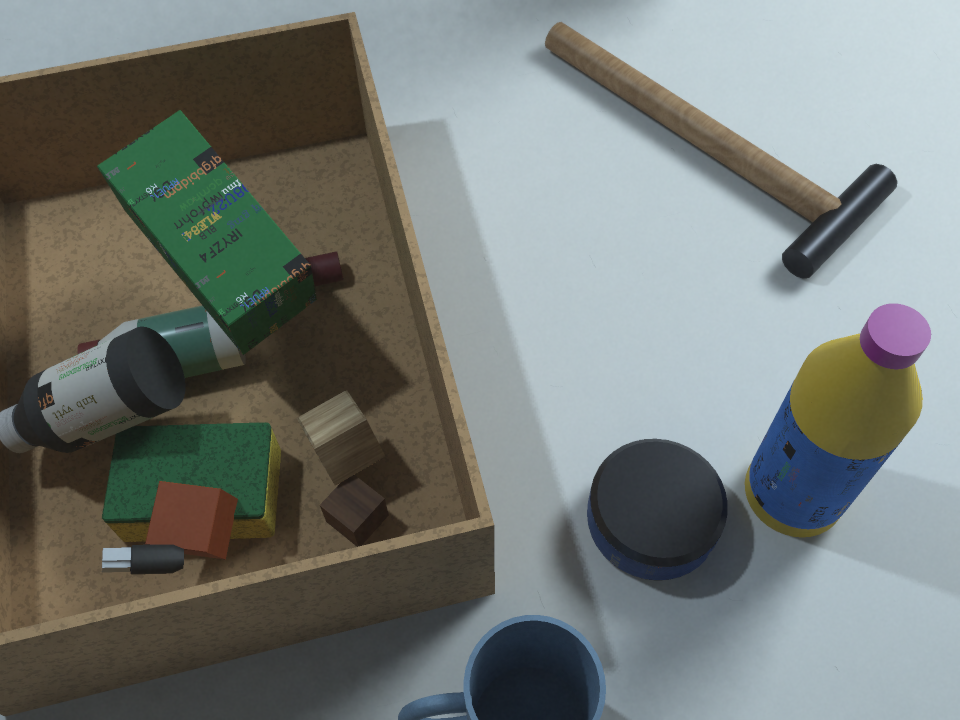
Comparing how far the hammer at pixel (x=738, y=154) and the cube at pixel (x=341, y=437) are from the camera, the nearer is the cube.
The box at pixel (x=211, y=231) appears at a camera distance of 61.7 centimeters.
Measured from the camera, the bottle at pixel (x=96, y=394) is 60.4 centimeters away.
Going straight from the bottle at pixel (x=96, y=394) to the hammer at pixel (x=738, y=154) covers 49.5 centimeters.
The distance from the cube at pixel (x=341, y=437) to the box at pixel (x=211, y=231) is 14.8 centimeters.
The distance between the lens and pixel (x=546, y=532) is 65.5 centimeters.
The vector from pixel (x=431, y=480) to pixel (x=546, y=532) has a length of 8.3 centimeters.
